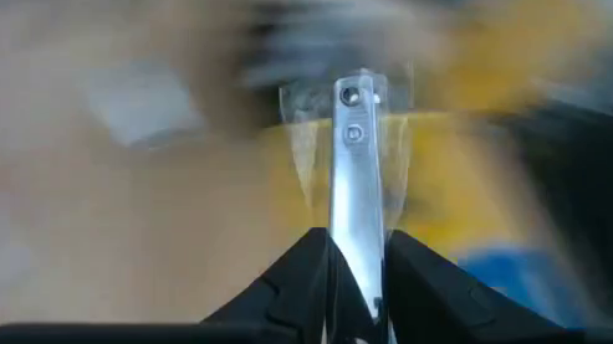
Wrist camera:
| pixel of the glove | No glove in view. |
| camera depth of point (36, 21) | 28cm. |
| wrapped nail clipper pixel | (356, 215) |
